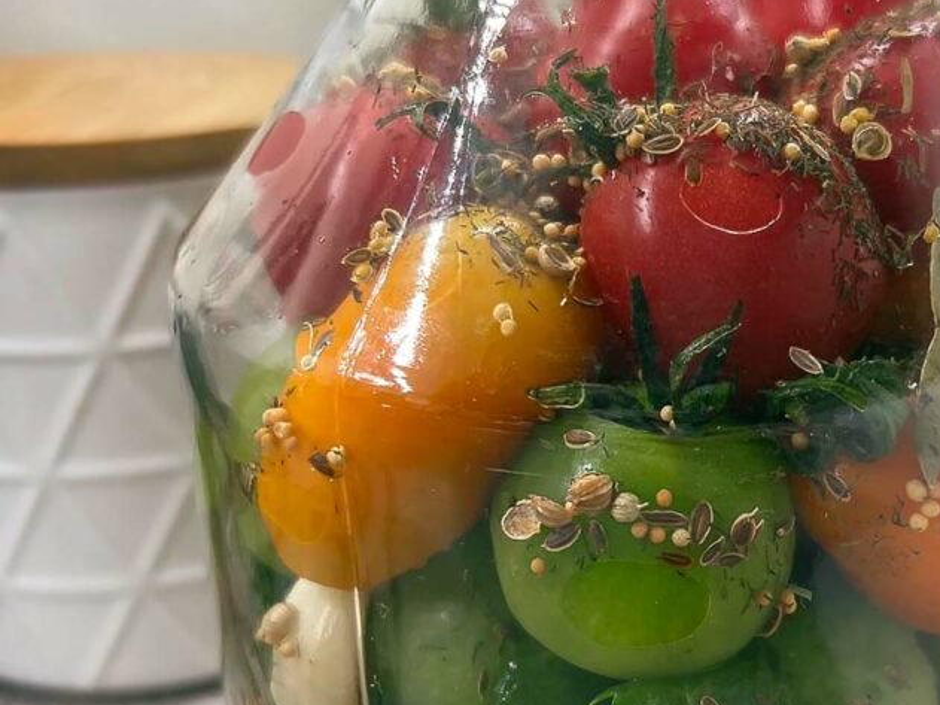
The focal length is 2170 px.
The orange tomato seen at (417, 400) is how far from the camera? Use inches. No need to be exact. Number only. 13
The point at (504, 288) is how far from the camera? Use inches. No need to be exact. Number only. 13
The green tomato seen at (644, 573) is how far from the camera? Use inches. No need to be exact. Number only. 12
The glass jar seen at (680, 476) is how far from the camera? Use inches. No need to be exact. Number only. 12
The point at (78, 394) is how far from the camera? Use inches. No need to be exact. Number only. 19
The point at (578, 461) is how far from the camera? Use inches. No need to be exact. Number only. 12
